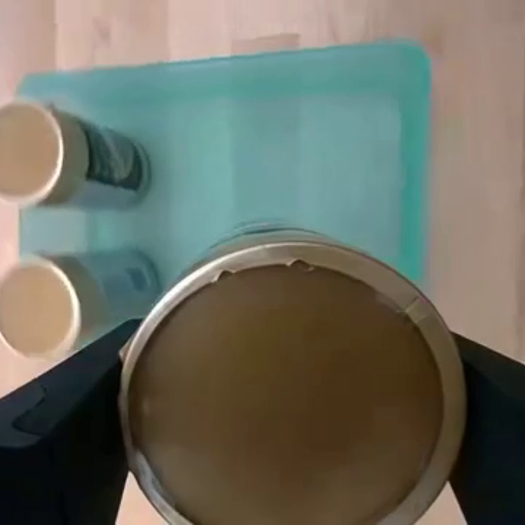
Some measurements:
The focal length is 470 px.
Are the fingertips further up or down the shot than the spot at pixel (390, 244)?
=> Down
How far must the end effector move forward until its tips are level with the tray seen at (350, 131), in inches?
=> Approx. 9.2in
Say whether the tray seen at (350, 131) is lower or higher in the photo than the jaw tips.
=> Higher
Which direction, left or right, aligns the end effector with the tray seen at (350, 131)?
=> Right
